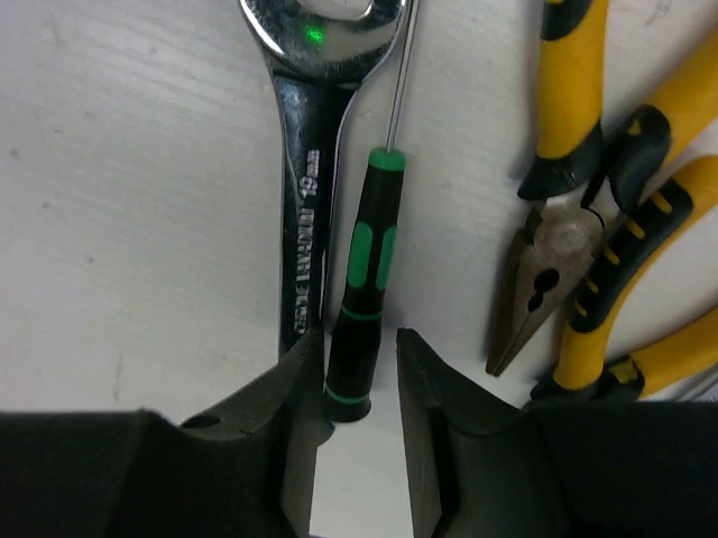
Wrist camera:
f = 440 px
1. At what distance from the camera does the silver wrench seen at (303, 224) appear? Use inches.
4.9
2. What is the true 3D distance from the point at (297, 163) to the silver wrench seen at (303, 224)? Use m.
0.018
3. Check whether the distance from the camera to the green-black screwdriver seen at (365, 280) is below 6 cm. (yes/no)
No.
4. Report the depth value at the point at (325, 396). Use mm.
155
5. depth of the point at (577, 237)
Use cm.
11.9
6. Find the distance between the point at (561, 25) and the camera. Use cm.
9.0
